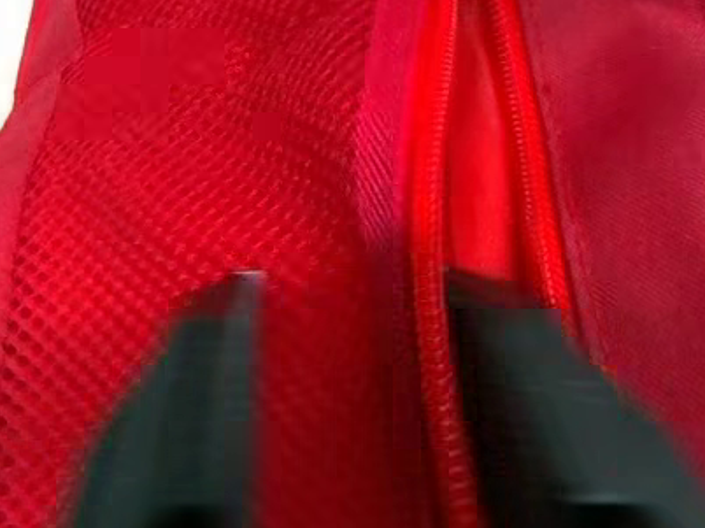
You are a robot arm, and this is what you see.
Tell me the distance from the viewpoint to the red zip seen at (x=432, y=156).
4.2 in

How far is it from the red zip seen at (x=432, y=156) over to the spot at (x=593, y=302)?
1.4 in

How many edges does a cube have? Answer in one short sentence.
A cube has twelve edges.

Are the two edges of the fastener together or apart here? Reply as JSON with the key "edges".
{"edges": "apart"}

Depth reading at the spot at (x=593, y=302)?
4.5 in

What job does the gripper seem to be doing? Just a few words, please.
Handling a zipped fabric item

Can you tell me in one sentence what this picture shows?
It's a close-up of a red fabric item, perhaps a bag, with mesh on the left and a parted red zip down the middle, while two blurry dark gripper fingers reach in from below.

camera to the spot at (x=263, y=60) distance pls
5.0 in

